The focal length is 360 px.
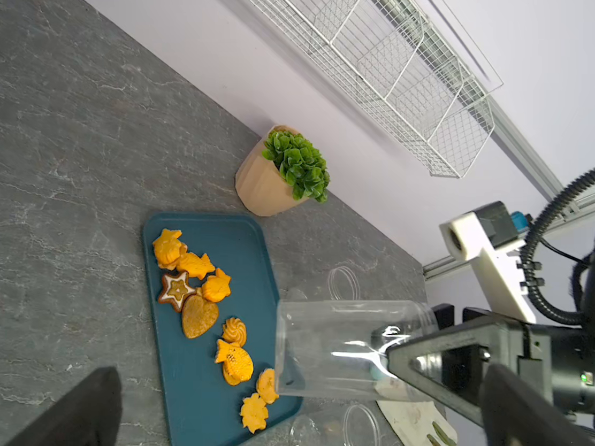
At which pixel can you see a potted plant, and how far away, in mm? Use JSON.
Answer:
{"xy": [282, 170], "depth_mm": 564}

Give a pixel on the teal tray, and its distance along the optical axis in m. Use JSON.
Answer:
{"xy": [213, 418], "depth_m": 0.477}

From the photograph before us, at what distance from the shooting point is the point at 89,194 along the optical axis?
473 mm

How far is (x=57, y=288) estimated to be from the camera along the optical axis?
41.1cm

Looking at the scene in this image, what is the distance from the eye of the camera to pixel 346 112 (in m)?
0.733

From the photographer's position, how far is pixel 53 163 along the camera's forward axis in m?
0.454

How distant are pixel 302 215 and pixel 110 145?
1.300 feet

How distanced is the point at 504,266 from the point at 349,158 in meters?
0.588

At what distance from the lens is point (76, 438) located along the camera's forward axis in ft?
0.268

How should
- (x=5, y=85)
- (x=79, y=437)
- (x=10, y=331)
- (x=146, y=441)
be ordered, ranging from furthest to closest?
(x=5, y=85), (x=146, y=441), (x=10, y=331), (x=79, y=437)

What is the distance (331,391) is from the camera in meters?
0.266

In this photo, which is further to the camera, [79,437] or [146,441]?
[146,441]

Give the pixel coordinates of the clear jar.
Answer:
[334,350]

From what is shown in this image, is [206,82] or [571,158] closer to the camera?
[206,82]

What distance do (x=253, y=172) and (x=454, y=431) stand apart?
67.4cm

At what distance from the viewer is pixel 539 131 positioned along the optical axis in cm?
71.6

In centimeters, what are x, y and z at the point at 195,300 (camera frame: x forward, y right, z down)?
(49.4, -13.7, 9.5)

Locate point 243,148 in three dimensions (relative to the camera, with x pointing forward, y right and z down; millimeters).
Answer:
(725, -111, -145)

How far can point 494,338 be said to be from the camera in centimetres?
23.1

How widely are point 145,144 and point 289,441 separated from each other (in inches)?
18.52
